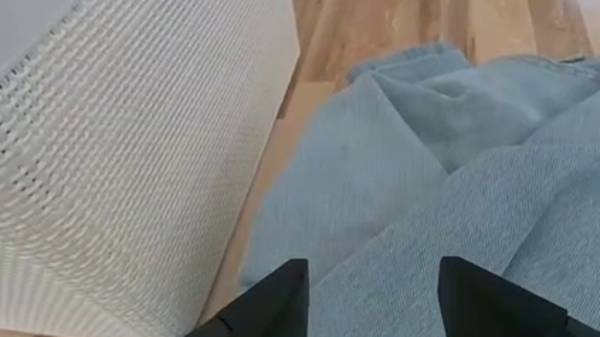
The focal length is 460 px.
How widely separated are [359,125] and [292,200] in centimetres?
5.2

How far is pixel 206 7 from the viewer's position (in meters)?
0.28

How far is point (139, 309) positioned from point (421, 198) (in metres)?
0.16

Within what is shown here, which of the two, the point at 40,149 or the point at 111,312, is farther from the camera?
the point at 111,312

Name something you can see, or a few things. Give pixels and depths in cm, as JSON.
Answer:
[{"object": "cloth", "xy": [531, 214], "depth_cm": 17.7}]

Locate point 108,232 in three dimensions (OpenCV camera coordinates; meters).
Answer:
(-0.086, 0.029, 0.208)

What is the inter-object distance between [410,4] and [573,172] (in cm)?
39.5

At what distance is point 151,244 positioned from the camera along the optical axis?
0.788ft

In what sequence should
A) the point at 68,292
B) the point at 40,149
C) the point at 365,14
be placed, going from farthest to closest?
the point at 365,14
the point at 68,292
the point at 40,149

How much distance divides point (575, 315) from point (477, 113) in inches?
4.06

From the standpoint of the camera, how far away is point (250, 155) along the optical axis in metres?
0.37

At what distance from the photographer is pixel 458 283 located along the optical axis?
0.286ft

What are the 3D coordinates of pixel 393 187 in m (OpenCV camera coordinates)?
(0.044, 0.009, 0.212)

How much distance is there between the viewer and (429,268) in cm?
17.7

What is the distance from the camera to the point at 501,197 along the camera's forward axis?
18.2 centimetres

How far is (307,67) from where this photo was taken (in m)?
0.48

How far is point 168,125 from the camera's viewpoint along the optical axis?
0.808ft

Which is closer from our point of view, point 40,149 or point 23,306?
point 40,149
